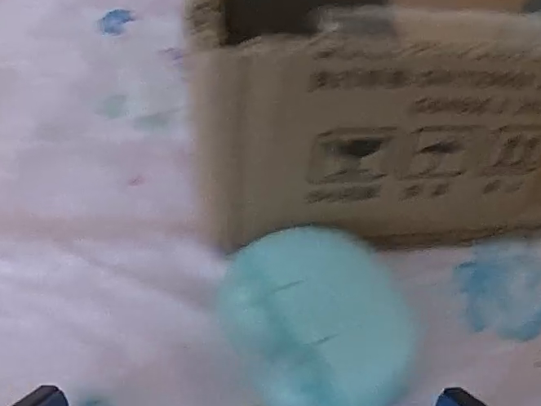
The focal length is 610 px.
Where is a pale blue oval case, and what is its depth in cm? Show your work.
Pixel: (314, 327)
Endpoints: (247, 367), (395, 284)
Size in the image = sqrt((395 - 247)^2 + (367 - 284)^2) = 170 px
Physical size: about 4.5 cm
Depth = focal length * physical size / size in the image = 610 * 4.5 / 170 = 16.1 cm
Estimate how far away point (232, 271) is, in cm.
16.3
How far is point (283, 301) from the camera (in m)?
0.154
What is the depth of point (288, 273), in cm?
15.9
